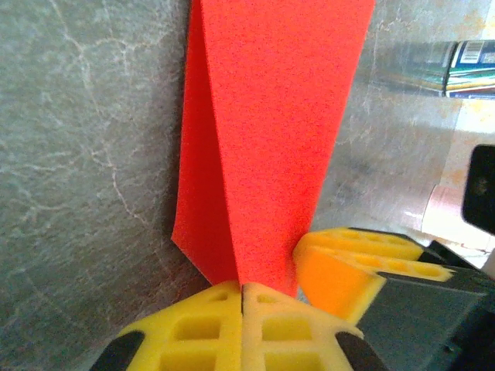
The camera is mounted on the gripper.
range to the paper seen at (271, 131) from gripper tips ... 58 mm.
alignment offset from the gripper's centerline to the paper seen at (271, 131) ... Right by 8 mm; up by 41 mm.
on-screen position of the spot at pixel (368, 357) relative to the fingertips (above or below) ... Below.
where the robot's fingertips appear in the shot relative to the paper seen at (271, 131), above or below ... Below.
